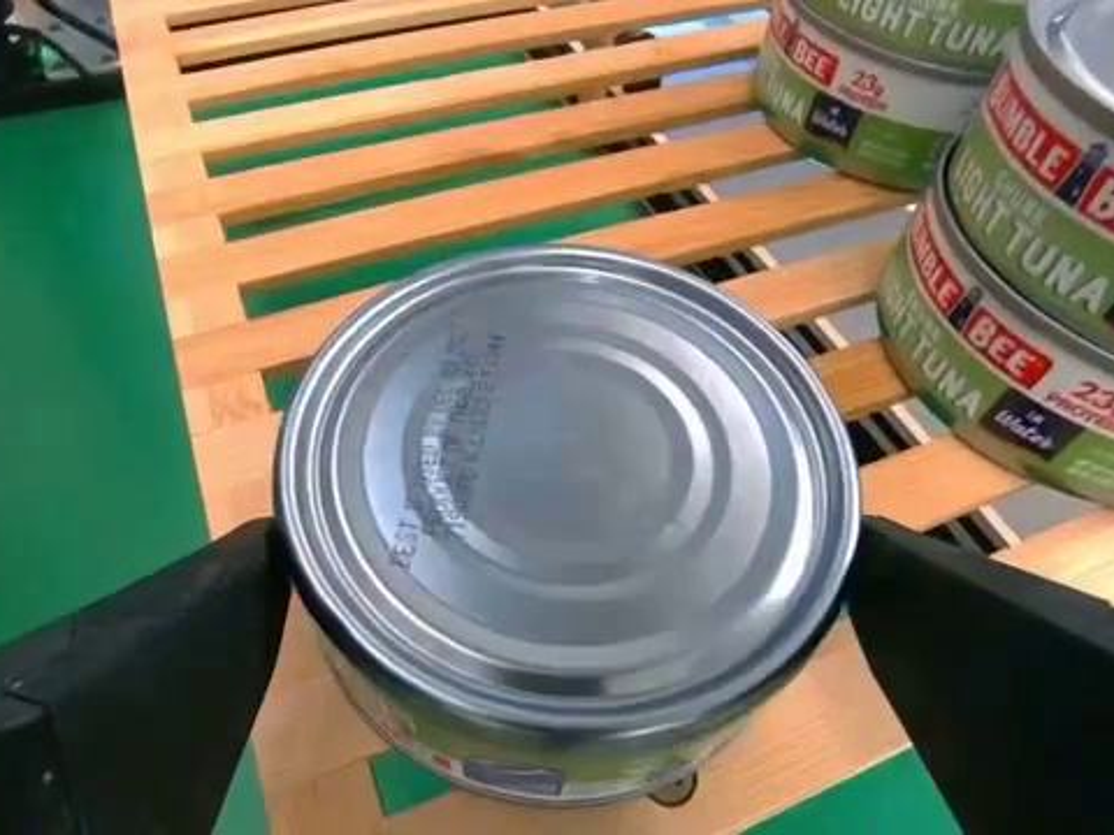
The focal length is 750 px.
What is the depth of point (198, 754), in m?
0.080
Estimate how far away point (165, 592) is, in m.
0.079
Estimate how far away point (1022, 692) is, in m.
0.073
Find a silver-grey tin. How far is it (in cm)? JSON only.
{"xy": [567, 472], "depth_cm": 9.5}
